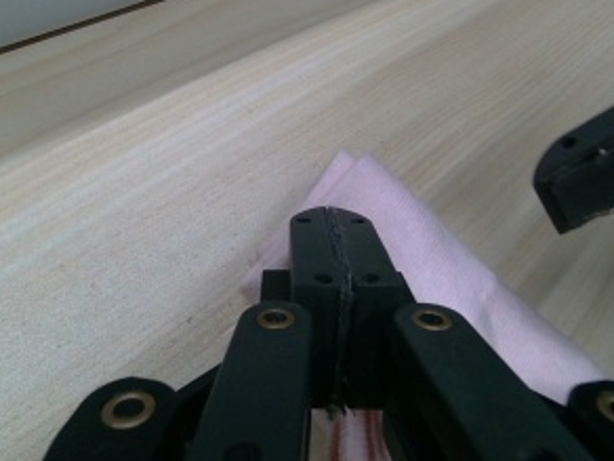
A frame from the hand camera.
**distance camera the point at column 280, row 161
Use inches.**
The depth is 5.9 inches.

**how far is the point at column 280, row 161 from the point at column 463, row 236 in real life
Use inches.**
roughly 2.5 inches

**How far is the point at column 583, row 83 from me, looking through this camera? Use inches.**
Approximately 8.2 inches.

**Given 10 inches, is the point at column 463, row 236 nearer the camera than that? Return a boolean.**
True

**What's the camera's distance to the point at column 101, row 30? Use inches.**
The camera is 6.3 inches from the point at column 101, row 30.

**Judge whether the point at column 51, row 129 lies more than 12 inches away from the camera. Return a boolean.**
False

